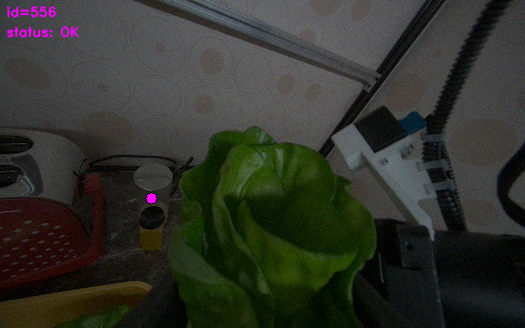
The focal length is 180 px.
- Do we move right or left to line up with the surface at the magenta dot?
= left
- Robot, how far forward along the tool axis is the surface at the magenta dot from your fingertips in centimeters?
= 24
